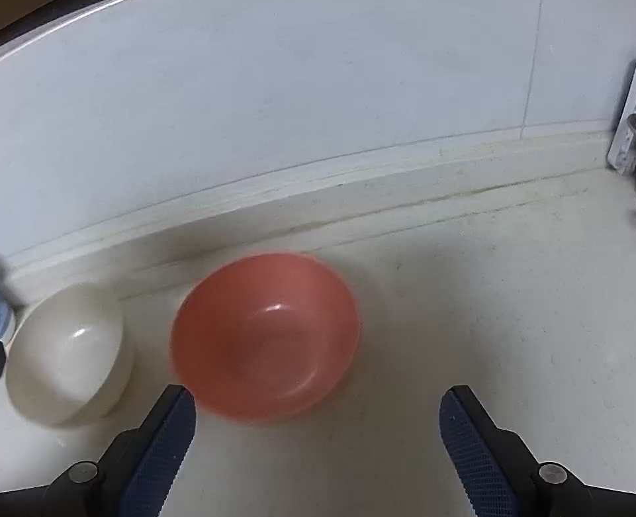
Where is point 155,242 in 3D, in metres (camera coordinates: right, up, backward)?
(-0.147, 0.015, -0.351)

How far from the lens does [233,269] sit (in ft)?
0.949

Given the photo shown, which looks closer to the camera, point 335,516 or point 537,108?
point 335,516

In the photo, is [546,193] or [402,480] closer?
[402,480]

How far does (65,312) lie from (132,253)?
3.36 inches

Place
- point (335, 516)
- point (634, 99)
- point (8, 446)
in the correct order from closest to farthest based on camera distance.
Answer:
point (335, 516), point (8, 446), point (634, 99)

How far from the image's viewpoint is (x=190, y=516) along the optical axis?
0.222 m

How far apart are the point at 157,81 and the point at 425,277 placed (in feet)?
0.844

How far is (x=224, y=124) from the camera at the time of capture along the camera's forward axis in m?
0.299

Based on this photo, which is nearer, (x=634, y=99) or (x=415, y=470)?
(x=415, y=470)

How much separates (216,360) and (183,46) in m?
0.223

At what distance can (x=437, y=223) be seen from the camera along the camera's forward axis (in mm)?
363

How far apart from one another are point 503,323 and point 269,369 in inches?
7.06

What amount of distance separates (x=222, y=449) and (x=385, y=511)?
0.382 ft

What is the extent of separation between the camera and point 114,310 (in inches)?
11.30

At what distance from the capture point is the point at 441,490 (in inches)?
8.55

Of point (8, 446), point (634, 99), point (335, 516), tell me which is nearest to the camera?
point (335, 516)

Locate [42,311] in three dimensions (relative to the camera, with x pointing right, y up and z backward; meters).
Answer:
(-0.239, -0.043, -0.293)

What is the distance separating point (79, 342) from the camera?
0.316 meters

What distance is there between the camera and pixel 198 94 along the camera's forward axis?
0.902ft

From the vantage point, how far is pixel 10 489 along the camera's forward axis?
0.232 m

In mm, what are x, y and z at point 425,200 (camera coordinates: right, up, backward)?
(102, 56, -379)

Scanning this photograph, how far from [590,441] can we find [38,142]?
468mm
